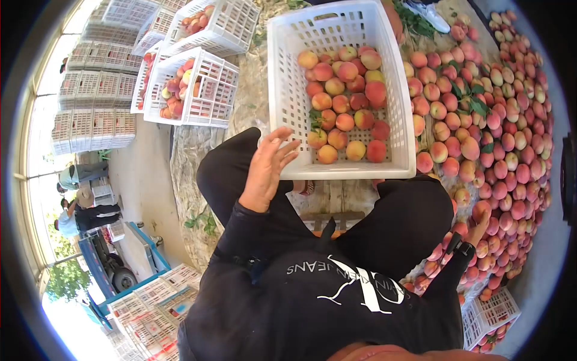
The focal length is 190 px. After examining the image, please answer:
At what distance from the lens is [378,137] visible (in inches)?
23.24

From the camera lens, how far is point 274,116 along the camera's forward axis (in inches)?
17.76

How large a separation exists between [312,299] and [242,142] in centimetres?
34.7

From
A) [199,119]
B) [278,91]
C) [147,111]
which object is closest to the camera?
[278,91]

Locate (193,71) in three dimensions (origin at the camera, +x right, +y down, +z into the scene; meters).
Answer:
(-0.398, -0.426, 0.563)

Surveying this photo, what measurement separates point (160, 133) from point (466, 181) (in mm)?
1889

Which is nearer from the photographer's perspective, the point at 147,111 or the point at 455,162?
the point at 455,162

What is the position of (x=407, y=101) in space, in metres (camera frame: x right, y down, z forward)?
(0.248, -0.169, 0.323)

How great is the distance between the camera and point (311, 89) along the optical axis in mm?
633

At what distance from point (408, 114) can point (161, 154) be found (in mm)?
1542

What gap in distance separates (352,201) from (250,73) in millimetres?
766

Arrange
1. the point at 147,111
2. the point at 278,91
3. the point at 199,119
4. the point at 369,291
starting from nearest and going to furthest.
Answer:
the point at 369,291 → the point at 278,91 → the point at 199,119 → the point at 147,111

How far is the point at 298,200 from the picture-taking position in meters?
0.788

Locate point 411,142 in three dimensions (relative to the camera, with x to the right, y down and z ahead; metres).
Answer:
(0.255, -0.080, 0.337)

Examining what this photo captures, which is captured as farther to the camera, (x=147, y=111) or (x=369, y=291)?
(x=147, y=111)

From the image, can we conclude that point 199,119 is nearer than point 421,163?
No

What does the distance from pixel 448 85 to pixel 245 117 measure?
0.921m

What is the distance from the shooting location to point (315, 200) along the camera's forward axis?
0.766 m

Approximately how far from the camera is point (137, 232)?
4.055 ft

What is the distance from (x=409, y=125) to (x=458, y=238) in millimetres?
371

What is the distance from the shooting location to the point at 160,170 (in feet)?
3.913

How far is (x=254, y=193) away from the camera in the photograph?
0.324 m

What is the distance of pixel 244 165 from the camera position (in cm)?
37.1
